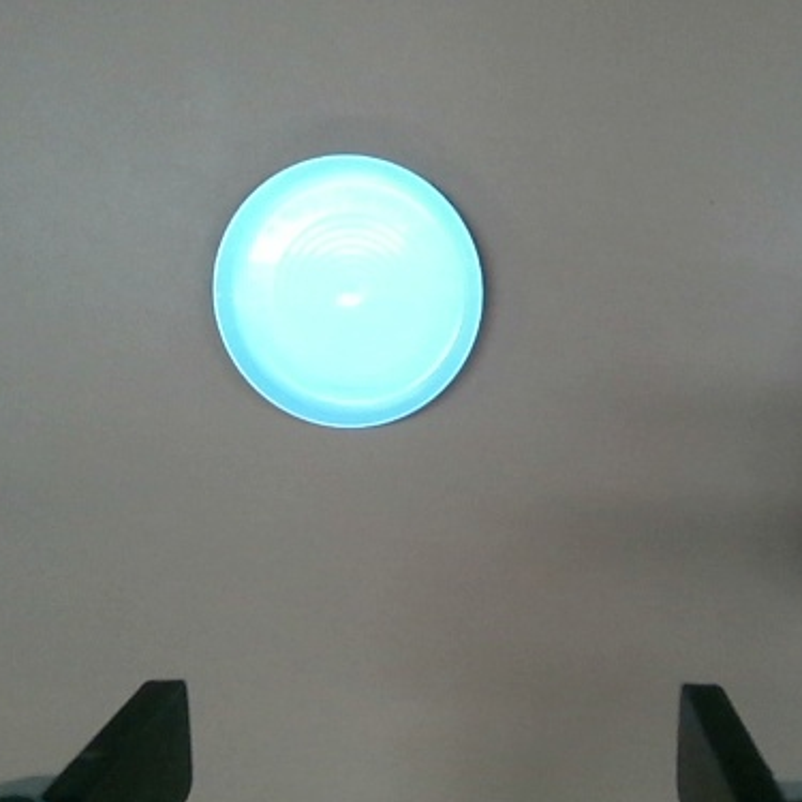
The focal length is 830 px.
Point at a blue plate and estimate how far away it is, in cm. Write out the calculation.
Position in the image: (347, 279)
Edges: (348, 155), (348, 426)
Size in the image = 426 − 155 = 271 px
Actual size ≈ 18.5 cm
Distance from the camera = focal length × actual size ÷ size in the image = 830 × 18.5 ÷ 271 = 56.7 cm
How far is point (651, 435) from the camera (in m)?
0.597
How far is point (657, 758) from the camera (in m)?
0.632
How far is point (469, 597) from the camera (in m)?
0.615
